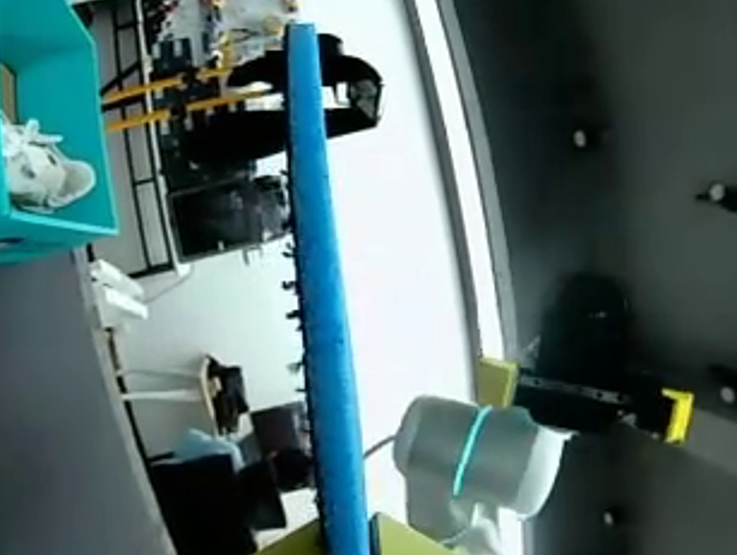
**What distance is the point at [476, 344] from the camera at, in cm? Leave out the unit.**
345.0

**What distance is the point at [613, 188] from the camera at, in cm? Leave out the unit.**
290.3

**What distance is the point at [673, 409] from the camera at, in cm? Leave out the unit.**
21.3

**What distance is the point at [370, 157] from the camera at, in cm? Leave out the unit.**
331.3

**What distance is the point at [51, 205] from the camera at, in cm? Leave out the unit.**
51.9

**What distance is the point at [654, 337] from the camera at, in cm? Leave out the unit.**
274.2

